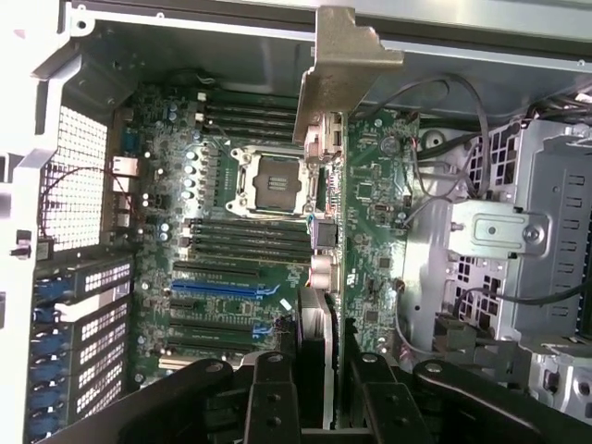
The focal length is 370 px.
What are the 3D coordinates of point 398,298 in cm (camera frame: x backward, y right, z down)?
(-36.9, 10.5, 7.3)

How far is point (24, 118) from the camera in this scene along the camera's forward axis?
0.811ft

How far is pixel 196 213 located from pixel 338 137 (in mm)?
278

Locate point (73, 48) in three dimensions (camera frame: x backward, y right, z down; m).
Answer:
(-0.239, -0.147, -0.118)

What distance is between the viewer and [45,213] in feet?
0.86

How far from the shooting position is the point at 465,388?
91mm

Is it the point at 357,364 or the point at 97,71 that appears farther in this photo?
the point at 97,71

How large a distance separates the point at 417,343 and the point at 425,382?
1.104 feet

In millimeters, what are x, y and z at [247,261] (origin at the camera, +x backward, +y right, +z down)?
(-384, -50, 36)

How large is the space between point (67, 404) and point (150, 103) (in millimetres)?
287

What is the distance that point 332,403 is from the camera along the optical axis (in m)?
0.12

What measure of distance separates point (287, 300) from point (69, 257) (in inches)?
8.09

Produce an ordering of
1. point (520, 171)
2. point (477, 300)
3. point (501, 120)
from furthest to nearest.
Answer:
point (501, 120) → point (477, 300) → point (520, 171)

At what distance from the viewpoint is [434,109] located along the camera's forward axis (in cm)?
37.6

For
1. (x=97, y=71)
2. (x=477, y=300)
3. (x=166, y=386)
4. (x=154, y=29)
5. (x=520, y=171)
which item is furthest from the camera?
(x=477, y=300)

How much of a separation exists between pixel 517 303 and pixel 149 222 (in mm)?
358

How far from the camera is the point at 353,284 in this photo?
389mm

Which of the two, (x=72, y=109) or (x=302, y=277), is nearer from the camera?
(x=72, y=109)

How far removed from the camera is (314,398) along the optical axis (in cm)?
11.7

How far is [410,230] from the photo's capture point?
1.310ft

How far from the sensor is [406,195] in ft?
1.26

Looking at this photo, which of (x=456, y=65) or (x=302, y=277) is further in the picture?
(x=302, y=277)

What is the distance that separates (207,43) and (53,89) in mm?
110
